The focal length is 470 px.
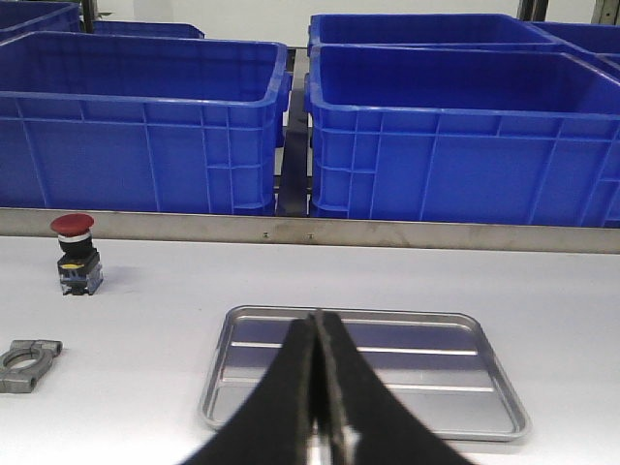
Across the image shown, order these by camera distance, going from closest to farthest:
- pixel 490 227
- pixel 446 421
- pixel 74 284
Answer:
pixel 446 421 < pixel 74 284 < pixel 490 227

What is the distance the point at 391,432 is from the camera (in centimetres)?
6.9

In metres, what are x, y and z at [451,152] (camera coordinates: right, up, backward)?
(0.153, 0.077, -0.526)

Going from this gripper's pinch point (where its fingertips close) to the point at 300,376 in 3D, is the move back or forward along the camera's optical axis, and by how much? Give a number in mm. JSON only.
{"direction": "back", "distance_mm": 31}

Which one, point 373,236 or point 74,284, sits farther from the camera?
point 373,236

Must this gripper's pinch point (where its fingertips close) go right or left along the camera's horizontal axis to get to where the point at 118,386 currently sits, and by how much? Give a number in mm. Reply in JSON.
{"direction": "left", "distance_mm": 148}

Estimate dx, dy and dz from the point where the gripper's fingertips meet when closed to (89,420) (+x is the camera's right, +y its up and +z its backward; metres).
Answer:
(-0.155, -0.105, -0.213)

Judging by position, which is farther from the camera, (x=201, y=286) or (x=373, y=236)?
(x=373, y=236)

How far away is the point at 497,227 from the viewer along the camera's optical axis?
1.861 feet

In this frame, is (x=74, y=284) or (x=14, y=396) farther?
(x=74, y=284)

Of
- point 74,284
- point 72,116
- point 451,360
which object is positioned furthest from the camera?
point 72,116

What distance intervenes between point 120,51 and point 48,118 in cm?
26.6

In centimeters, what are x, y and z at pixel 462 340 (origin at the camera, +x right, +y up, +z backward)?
(13.1, -10.4, -41.9)

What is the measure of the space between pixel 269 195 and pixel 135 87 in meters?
0.345

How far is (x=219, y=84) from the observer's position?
759 mm

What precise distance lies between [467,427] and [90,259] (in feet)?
1.207

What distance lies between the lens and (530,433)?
1.092ft

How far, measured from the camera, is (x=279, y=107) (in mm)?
572

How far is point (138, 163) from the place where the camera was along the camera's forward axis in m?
0.548

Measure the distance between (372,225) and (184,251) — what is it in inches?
8.87

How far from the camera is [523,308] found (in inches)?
18.55

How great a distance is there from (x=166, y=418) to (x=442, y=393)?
20.2 centimetres

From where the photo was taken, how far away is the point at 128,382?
366mm

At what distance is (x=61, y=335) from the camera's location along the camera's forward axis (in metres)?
0.413

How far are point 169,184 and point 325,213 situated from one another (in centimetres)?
18.8

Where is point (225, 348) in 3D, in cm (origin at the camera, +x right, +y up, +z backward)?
(-7.5, -10.6, -40.0)

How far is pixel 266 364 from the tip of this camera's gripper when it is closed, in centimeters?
28.3
